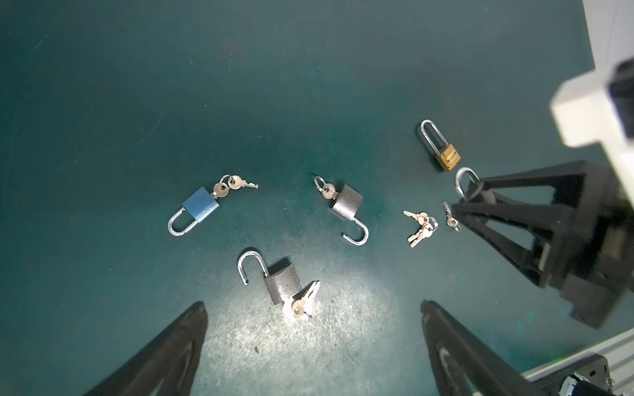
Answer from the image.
> How far is the blue lock at pixel (x=200, y=205) beyond where the jaws currently end, along the gripper axis?
12.5 cm
> Estimate the straight-line distance from the gripper tips to the brass lock at pixel (x=447, y=157).
29.9 cm
> does the gripper need to shift left to line up with the blue lock at pixel (x=200, y=205)
yes
